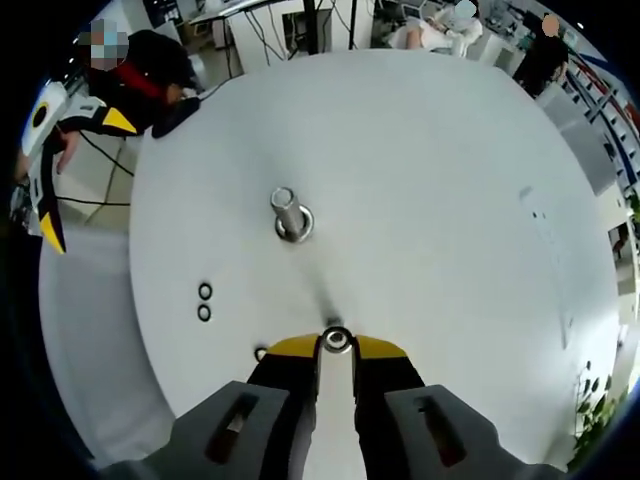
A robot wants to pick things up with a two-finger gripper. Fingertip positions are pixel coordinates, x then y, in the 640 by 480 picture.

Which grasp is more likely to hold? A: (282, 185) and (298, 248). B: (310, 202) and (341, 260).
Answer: A

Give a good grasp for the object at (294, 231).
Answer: [[267, 225], [312, 204]]

